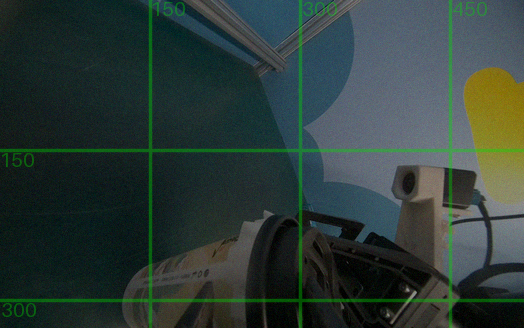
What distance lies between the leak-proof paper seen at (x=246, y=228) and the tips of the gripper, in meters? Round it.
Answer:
Close to 0.03m.
